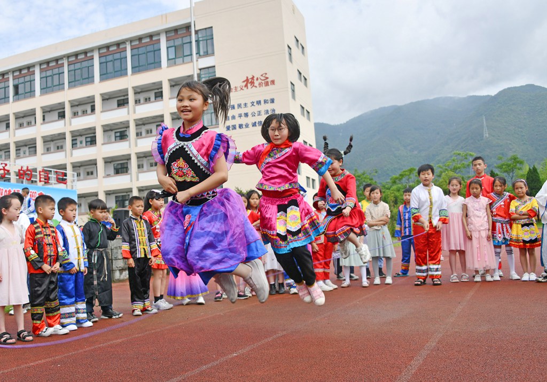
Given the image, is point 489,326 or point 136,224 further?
point 136,224

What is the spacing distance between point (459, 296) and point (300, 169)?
2614 centimetres

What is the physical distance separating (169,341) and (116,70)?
3660cm

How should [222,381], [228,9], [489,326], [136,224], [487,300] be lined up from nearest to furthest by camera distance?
[222,381] < [489,326] < [487,300] < [136,224] < [228,9]

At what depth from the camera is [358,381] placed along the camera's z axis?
3.20 m

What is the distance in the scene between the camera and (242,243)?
3906 mm

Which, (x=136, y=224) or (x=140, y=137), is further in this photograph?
(x=140, y=137)

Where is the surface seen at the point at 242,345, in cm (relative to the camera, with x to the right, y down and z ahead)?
(-28, 143, 442)

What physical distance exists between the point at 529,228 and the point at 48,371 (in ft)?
24.3

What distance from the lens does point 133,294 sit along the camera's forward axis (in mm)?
7203

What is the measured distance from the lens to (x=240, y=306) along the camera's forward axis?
23.6ft

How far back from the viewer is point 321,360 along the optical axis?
12.2 ft

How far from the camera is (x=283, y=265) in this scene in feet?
15.2

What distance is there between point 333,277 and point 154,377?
27.0 ft

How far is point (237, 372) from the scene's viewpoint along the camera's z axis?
3.57 m

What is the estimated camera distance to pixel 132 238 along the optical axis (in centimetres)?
725

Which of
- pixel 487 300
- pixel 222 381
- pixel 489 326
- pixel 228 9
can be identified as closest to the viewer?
pixel 222 381

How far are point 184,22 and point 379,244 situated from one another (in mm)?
29872

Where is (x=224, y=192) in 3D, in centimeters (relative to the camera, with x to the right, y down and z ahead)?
(-42, 1, 413)

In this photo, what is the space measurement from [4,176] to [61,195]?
365 centimetres

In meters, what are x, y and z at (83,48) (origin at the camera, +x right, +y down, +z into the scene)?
(-15.36, -11.46, 38.69)

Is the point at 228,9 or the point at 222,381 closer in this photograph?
the point at 222,381

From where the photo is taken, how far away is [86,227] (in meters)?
7.03
